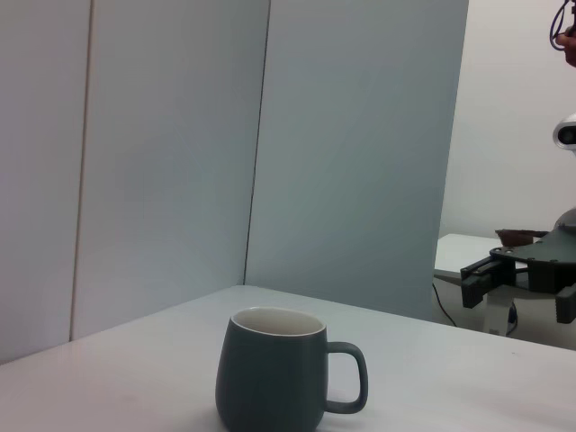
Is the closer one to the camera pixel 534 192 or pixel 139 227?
pixel 139 227

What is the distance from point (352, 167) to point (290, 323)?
1.699ft

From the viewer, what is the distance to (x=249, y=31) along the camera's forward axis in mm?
823

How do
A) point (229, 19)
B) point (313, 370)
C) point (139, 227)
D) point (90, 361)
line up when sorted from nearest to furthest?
point (313, 370)
point (90, 361)
point (139, 227)
point (229, 19)

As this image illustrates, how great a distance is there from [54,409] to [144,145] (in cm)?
31.9

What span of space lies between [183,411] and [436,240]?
0.667 metres

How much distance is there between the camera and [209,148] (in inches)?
30.65

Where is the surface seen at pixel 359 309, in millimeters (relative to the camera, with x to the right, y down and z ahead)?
(121, 143, 859)

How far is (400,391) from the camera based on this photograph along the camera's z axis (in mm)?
551

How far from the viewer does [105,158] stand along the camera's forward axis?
1.981 ft

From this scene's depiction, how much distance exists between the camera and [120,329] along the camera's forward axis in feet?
2.164

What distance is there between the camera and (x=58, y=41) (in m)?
0.525

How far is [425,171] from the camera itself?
38.81 inches

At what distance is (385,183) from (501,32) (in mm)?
1580

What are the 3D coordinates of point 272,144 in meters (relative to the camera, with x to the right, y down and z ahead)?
(-0.017, -0.125, 0.925)

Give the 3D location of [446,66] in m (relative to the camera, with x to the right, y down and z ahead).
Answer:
(0.287, -0.266, 0.964)

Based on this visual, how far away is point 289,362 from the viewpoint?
1.388 feet

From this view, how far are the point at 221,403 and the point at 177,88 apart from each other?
1.346ft

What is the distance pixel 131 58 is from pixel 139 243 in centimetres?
21.9

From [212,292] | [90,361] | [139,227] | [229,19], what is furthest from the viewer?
[212,292]

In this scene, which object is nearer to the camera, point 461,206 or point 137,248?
point 137,248

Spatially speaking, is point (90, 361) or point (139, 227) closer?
point (90, 361)

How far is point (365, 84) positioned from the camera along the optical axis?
0.939m
